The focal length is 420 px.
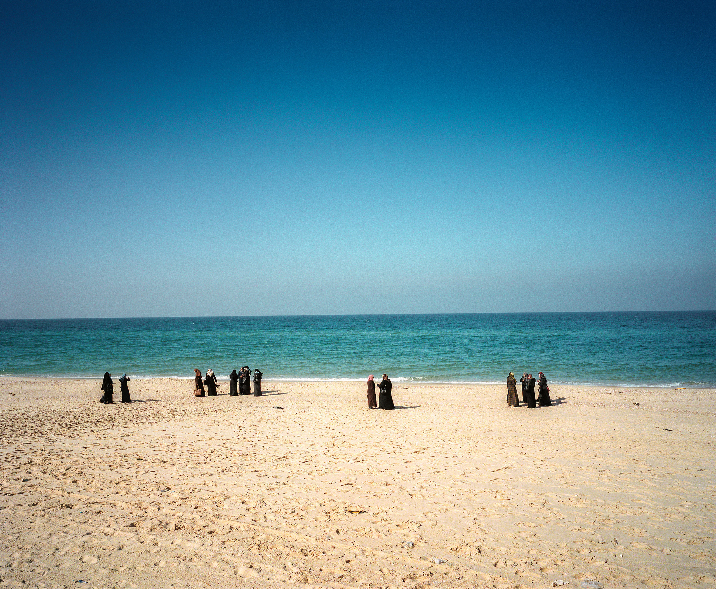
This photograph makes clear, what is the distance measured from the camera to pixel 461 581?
4867 mm

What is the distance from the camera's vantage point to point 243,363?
3703 centimetres

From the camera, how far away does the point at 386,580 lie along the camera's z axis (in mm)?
4902

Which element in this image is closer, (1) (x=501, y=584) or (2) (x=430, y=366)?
(1) (x=501, y=584)

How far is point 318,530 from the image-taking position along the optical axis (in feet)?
20.1

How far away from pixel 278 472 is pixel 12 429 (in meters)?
9.71

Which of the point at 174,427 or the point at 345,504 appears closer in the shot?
the point at 345,504

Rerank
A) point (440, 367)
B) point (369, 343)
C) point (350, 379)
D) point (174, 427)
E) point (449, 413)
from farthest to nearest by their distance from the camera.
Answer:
point (369, 343), point (440, 367), point (350, 379), point (449, 413), point (174, 427)

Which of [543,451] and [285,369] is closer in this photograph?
[543,451]

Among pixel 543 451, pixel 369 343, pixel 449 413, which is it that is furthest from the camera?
pixel 369 343

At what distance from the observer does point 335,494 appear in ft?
24.5

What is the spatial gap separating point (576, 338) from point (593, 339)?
11.1 ft

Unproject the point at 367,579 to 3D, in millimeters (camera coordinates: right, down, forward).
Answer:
(106, 3308, 4906)

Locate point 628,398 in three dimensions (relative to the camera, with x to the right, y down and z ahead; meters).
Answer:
(12.63, 4.86, 19.70)

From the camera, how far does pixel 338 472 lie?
28.3 feet

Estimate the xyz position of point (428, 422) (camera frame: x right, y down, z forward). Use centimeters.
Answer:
(235, 427, 1409)

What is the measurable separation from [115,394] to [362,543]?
69.0 feet

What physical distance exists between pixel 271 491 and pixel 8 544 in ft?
12.0

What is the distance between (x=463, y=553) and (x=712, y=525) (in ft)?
13.2

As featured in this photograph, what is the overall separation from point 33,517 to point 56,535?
0.96 metres

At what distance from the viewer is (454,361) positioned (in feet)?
121

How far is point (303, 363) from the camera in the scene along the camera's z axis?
37.2m

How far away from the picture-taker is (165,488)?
766 cm
